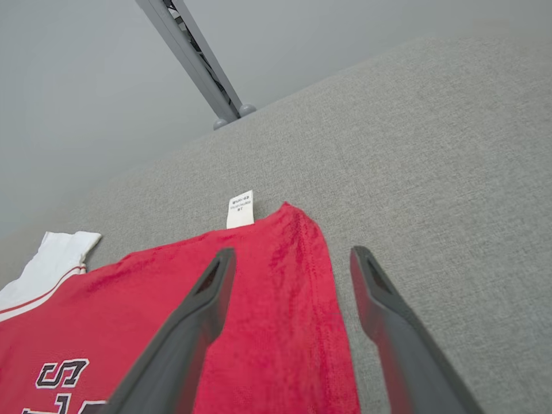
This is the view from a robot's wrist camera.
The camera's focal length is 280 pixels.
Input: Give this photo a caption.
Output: A gripper reaches toward a red garment on a grey surface.
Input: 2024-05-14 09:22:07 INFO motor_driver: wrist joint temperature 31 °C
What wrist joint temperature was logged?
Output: The logged wrist joint temperature was 31 °C.
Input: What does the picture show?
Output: It shows a gripper's two dark fingers over a red and white garment lying on a grey surface.
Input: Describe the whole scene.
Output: A red garment with white parts and dark-edged white lettering lies on a grey textured surface, with a small white tag sticking out at its edge. Two dark gripper fingers reach in from the bottom of the view. Behind the surface is a plain pale grey background with a metal post or frame standing at the edge.
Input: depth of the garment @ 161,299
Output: 235 mm.
